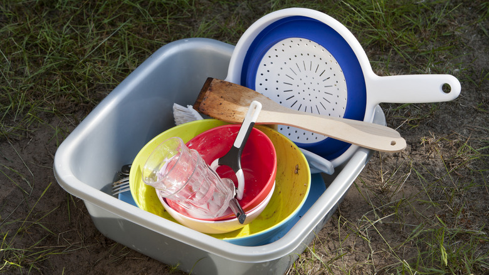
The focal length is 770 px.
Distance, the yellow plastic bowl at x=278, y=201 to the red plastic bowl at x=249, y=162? 7.1 centimetres
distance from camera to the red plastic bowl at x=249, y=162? 110.7 centimetres
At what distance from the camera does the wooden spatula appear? 105.8 centimetres
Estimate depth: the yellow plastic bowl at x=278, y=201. 108.4 centimetres
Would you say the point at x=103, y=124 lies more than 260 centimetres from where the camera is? no
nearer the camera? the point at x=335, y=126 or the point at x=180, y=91 the point at x=335, y=126
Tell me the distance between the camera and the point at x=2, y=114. 130.3 centimetres
